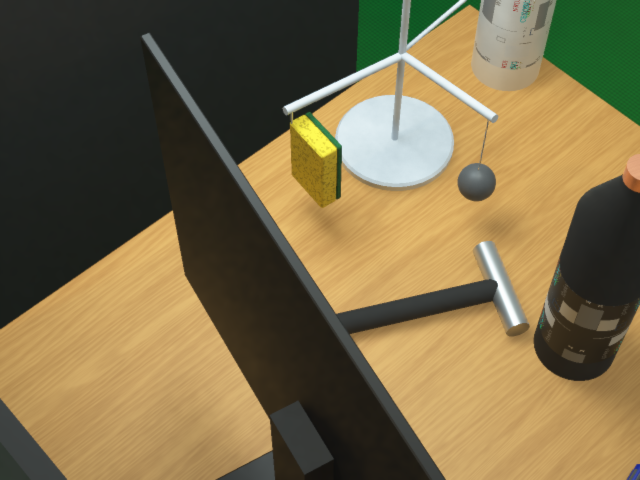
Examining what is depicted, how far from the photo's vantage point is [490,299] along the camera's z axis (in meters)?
1.205

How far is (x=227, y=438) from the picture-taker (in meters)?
1.128

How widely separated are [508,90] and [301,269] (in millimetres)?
769

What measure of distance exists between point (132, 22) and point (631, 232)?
2.320ft

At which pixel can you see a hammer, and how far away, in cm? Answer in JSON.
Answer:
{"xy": [450, 299], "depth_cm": 119.4}

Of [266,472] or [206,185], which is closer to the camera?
[206,185]

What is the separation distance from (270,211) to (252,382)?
0.333m

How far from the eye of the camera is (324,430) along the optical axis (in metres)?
0.812

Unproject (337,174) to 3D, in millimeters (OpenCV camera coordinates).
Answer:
(19, -71, 1191)

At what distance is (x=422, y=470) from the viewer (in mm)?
625

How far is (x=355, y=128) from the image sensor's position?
134.3 centimetres

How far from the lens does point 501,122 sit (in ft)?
4.483

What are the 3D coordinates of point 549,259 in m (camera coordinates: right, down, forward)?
(0.262, 0.022, 1.252)

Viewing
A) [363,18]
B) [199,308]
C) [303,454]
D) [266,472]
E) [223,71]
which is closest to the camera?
[303,454]

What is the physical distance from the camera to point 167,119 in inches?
33.47

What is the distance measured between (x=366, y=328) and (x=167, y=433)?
0.780 feet

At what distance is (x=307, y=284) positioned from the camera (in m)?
0.692

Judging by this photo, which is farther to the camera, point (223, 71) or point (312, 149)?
point (223, 71)
